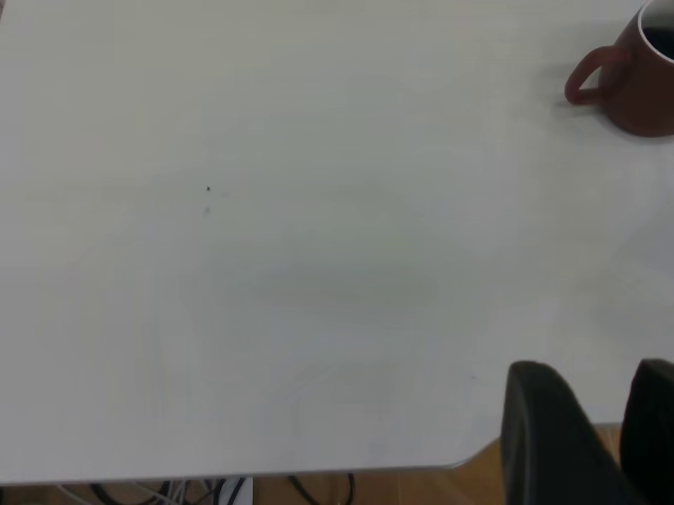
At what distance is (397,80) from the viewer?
0.595 meters

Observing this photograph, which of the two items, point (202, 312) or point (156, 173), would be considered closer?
point (202, 312)

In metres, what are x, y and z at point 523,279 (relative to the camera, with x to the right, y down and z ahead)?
(0.140, 0.015, 0.503)

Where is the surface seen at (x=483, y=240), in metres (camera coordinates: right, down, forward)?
(0.112, -0.016, 0.519)

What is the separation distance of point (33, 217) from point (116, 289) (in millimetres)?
105

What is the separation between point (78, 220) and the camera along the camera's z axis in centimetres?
54.2

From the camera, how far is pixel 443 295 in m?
0.499

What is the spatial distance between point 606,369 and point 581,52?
0.303 m

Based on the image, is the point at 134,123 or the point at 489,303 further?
the point at 134,123

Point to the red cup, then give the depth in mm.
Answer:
(641,85), 512 mm

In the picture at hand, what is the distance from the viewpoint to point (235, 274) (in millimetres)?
514

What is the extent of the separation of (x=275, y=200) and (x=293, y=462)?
0.214 metres

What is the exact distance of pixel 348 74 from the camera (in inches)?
23.62

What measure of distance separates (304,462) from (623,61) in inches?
15.42

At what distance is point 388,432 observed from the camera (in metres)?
0.455

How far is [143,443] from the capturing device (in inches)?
18.09

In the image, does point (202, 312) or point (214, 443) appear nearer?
point (214, 443)

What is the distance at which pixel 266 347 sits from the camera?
48.6cm
